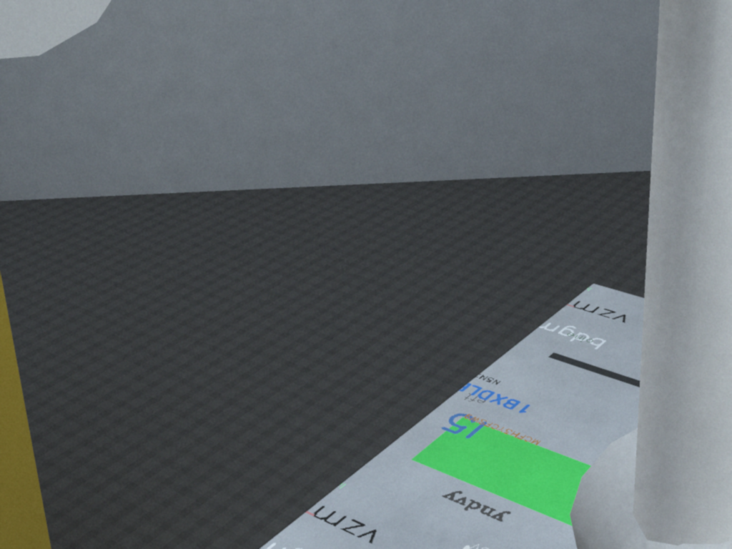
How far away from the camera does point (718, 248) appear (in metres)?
0.380

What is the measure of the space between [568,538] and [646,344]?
348 millimetres

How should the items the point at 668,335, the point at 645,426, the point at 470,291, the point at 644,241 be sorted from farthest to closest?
the point at 644,241 > the point at 470,291 > the point at 645,426 > the point at 668,335

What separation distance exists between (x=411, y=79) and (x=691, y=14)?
110.44 inches

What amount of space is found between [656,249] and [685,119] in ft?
0.163

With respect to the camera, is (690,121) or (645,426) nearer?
(690,121)

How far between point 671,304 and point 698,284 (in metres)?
0.015

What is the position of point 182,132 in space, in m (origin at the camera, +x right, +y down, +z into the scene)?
(-0.469, -0.363, 3.165)

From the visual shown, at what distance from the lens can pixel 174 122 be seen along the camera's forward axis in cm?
315.2

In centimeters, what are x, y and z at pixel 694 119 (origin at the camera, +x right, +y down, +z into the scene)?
(9.8, -4.6, 36.9)

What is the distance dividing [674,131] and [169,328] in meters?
2.275

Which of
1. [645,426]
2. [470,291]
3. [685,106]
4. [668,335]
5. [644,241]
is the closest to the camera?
[685,106]

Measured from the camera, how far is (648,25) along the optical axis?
3.097 m

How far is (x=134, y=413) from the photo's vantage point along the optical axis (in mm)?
2303

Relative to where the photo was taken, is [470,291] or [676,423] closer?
[676,423]

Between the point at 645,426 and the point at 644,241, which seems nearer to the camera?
the point at 645,426

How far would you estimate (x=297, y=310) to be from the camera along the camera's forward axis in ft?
8.669

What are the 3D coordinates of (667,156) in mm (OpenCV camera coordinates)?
(93, -36, 384)

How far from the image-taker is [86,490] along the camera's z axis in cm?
209.5

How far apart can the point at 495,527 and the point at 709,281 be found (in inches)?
15.74

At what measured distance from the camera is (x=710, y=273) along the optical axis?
0.385 metres

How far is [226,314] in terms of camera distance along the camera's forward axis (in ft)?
8.645

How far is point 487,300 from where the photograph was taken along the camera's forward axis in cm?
265.7
